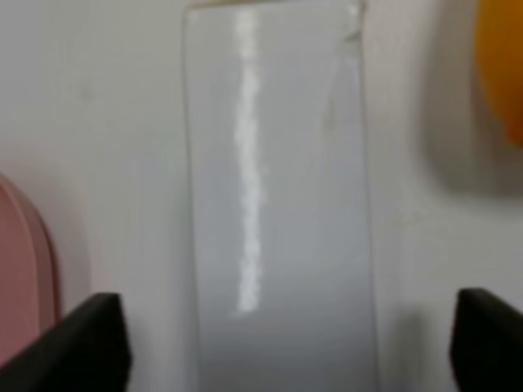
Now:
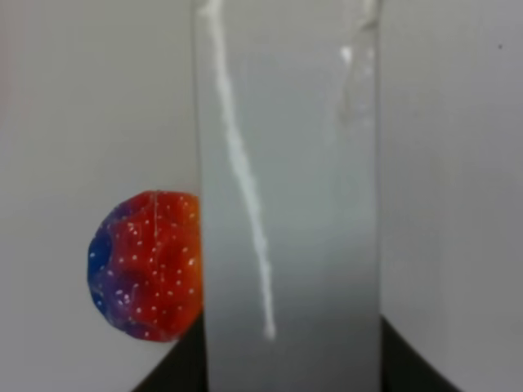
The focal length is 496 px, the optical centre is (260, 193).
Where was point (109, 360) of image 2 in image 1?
out of view
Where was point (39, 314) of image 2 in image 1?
out of view
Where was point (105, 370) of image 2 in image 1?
out of view
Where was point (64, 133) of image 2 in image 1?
out of view
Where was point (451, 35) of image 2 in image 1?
out of view
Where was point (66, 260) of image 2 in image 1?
out of view
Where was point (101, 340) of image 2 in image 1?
out of view
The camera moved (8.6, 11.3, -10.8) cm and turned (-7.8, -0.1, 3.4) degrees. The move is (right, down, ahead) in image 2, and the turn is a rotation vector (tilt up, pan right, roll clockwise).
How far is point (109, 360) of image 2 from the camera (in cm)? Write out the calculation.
Same point in image 1: out of view, so can't triangulate
Depth: about 27.3 cm
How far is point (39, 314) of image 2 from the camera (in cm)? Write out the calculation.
Same point in image 1: out of view, so can't triangulate
Depth: about 28.4 cm
